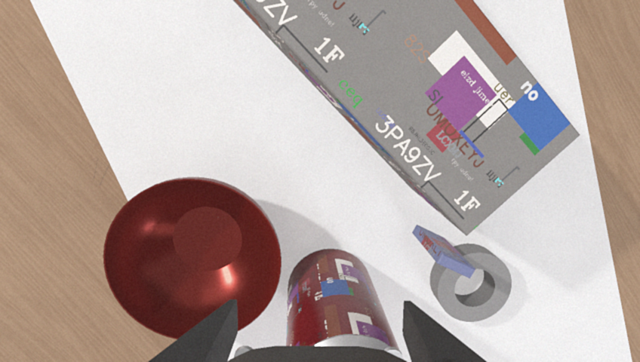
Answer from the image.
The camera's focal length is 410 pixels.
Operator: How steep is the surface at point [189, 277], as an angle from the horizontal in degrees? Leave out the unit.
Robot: 34
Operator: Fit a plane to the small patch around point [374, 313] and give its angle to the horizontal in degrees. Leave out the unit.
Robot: 90
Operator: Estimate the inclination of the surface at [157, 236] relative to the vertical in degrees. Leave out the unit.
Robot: 52
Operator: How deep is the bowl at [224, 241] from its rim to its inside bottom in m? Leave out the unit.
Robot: 0.044
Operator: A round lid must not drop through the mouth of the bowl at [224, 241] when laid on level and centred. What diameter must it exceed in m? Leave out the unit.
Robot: 0.112
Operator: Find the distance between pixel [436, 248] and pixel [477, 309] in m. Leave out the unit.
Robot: 0.085
